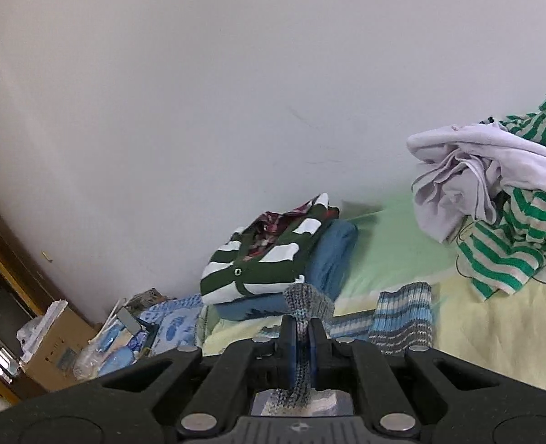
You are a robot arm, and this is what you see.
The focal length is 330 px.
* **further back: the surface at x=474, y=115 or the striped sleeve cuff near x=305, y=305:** the surface at x=474, y=115
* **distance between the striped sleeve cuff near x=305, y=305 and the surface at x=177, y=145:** 631 millimetres
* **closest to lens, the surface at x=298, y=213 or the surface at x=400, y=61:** the surface at x=400, y=61
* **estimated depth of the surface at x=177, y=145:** 698 millimetres
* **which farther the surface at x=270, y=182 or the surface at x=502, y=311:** the surface at x=270, y=182
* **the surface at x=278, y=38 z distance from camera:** 474 millimetres
